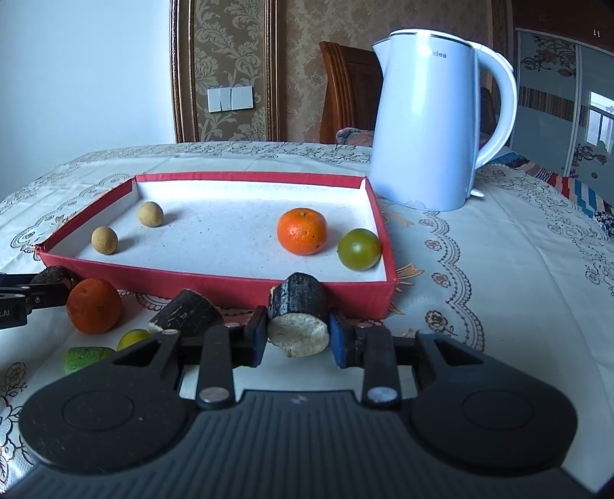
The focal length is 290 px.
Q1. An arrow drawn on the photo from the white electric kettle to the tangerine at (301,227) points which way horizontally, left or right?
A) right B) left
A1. B) left

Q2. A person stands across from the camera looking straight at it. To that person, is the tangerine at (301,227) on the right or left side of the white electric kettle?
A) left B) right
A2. B) right

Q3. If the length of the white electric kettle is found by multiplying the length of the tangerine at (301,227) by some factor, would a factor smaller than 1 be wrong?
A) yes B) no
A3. A) yes

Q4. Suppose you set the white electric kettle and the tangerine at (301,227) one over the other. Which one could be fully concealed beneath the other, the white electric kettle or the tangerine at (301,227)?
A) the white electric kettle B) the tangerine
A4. B) the tangerine

